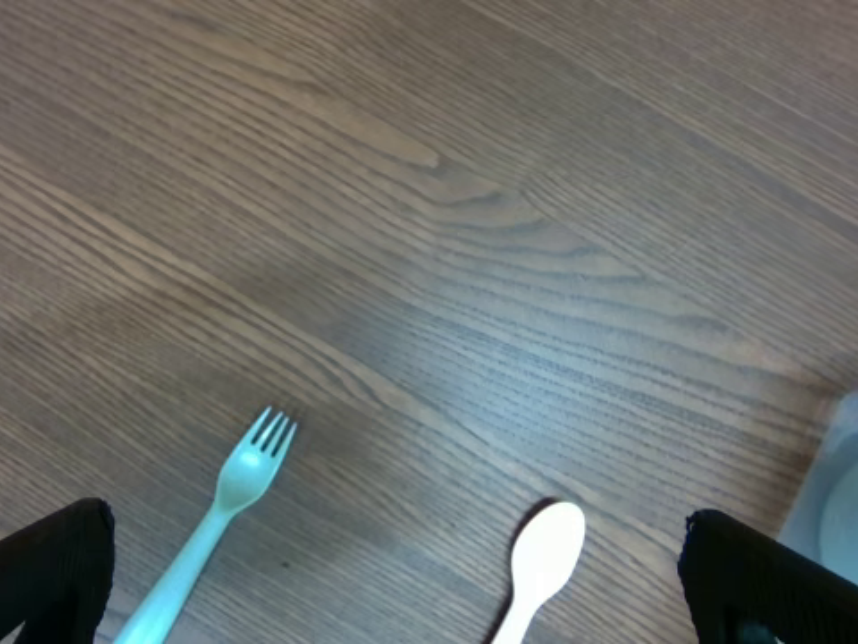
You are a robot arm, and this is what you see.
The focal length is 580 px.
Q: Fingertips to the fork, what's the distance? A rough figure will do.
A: approx. 22 centimeters
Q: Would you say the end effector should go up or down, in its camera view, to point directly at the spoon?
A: down
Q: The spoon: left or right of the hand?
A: right
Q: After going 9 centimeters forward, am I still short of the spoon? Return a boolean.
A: true
